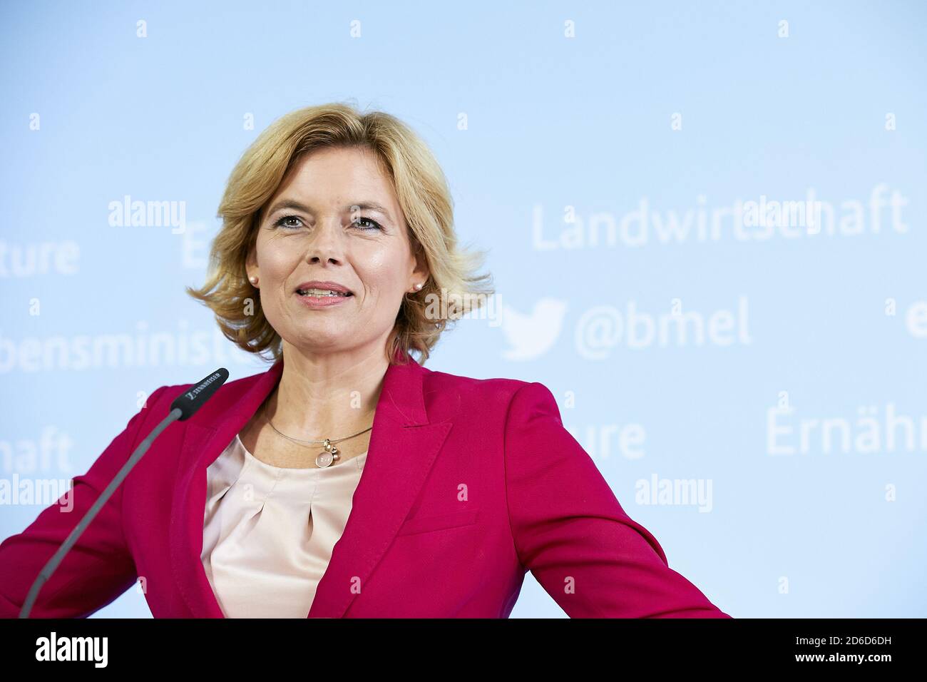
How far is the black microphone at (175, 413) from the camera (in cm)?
150.6
